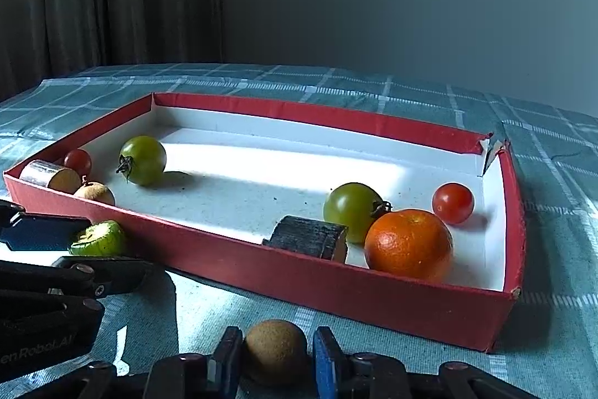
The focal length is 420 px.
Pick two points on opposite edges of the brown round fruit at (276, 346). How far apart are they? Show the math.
Actual size ≈ 2.4 cm
Edges: (276, 319), (278, 388)
Size in the image = √((278 − 276)² + (388 − 319)²) = 69 px
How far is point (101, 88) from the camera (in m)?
0.542
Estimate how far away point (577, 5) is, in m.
0.682
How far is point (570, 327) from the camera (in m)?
0.168
